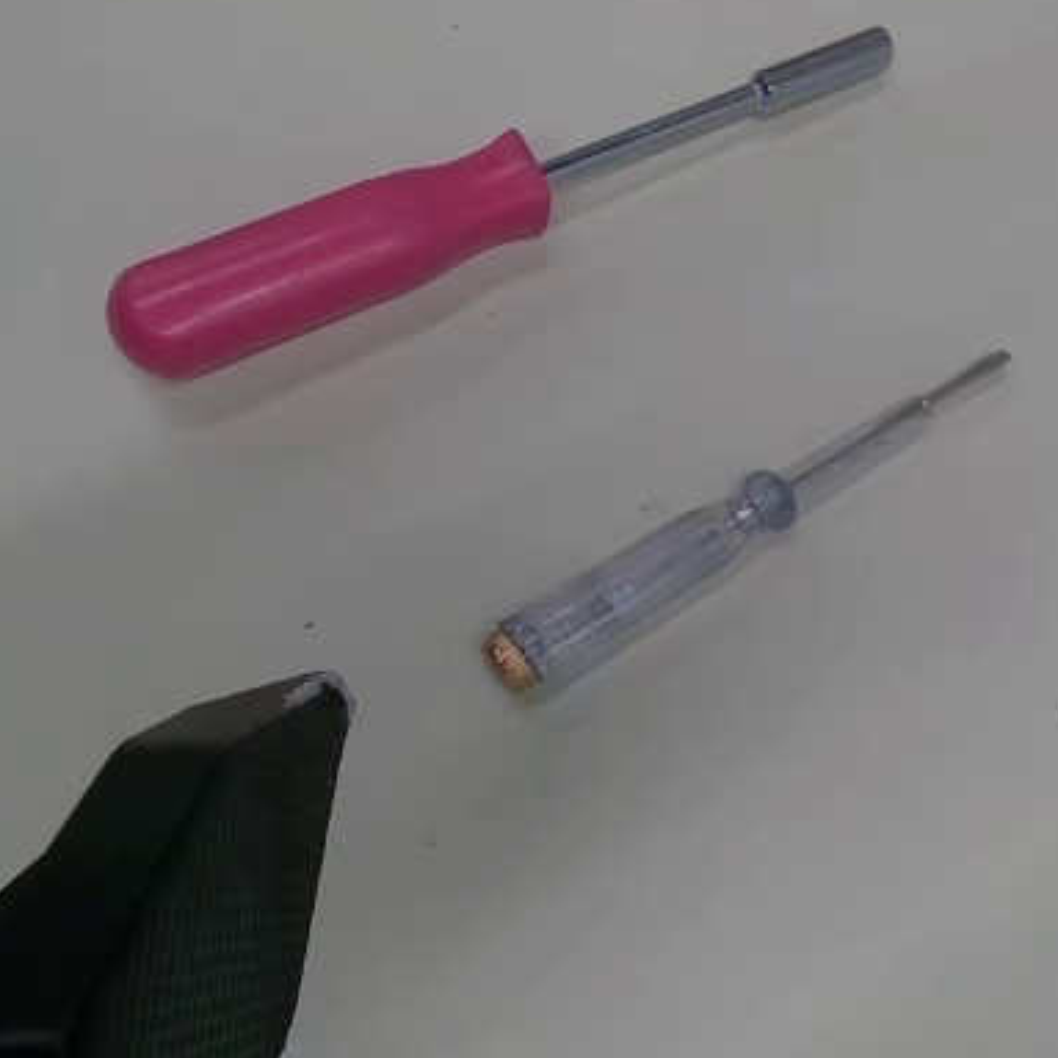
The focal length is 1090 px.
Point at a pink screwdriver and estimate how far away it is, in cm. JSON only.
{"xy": [238, 294], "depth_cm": 20.5}
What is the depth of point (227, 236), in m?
0.208
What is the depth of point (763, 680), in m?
0.234
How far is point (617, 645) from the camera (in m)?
0.228
